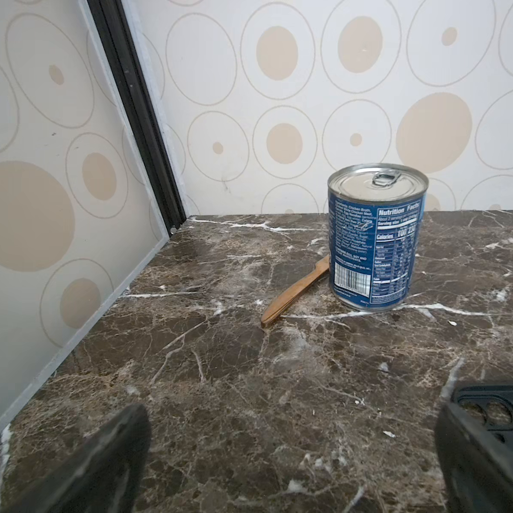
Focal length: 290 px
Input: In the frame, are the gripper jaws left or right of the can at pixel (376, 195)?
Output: Left.
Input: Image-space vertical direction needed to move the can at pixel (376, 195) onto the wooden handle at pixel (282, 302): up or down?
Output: Down.
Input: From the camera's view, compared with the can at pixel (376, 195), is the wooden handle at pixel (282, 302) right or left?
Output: Left.
